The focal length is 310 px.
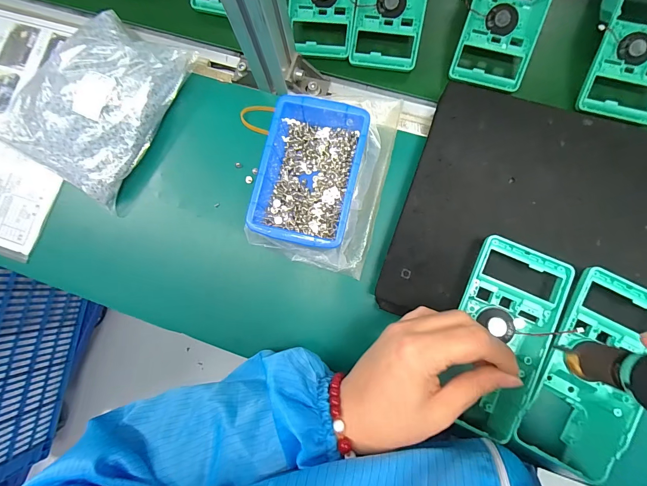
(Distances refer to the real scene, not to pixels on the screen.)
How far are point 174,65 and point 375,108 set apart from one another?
0.808ft

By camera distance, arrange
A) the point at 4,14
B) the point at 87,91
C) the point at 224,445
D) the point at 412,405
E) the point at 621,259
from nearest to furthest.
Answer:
the point at 412,405
the point at 224,445
the point at 621,259
the point at 87,91
the point at 4,14

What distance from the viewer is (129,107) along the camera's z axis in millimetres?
347

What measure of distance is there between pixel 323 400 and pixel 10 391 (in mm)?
959

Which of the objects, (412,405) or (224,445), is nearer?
(412,405)

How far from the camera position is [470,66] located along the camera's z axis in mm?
377

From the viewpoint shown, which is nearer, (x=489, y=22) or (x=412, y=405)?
(x=412, y=405)

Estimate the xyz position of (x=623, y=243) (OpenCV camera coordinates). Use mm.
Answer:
(290, 0, 306)

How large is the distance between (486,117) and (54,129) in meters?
0.482

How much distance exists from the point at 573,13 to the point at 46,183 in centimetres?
69.2

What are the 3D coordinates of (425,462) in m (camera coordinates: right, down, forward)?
(0.068, 0.146, 0.216)

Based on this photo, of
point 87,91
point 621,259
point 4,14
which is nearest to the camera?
point 621,259

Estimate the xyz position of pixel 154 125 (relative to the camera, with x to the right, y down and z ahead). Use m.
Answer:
(-0.201, -0.140, 0.368)

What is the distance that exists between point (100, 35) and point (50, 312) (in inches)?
31.88

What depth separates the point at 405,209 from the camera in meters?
0.328

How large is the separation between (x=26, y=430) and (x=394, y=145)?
1.136m

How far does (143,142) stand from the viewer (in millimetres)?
366

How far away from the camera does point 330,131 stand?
1.148 ft

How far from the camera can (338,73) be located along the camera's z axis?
1.256 ft

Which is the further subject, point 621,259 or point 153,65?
point 153,65

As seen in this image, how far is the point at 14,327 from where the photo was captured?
765 mm

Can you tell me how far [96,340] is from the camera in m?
1.066

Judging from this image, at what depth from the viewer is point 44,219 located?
384 millimetres
